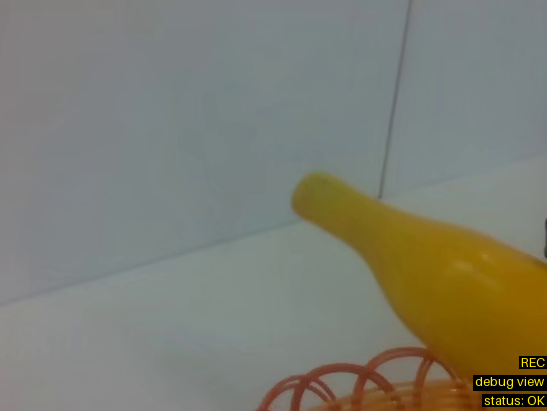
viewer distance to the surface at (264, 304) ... 46.2 cm.
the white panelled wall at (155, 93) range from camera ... 46.0 cm.
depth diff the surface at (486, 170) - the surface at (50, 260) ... 35.6 cm.
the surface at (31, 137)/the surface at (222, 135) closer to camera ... The surface at (31, 137).
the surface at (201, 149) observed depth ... 50.0 cm.
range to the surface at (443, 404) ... 31.8 cm.
